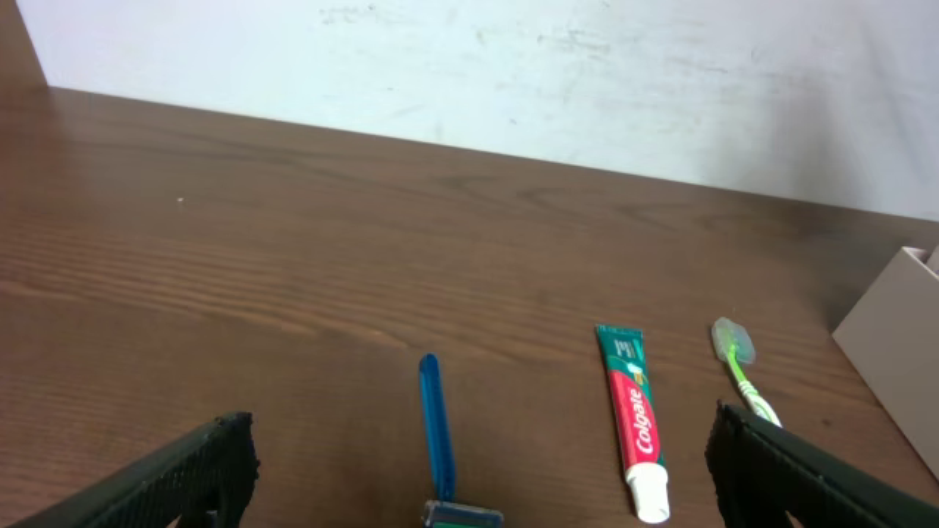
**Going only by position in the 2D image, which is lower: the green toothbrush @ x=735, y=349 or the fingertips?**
the fingertips

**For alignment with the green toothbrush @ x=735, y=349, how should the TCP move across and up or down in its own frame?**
8in right, 5in down

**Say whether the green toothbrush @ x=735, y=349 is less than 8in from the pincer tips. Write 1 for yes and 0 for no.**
0

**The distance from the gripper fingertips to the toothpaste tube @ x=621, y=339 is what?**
11in

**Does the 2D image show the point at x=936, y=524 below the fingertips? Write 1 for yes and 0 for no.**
1

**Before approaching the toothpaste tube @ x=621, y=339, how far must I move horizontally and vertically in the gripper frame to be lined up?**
4in right, 5in down

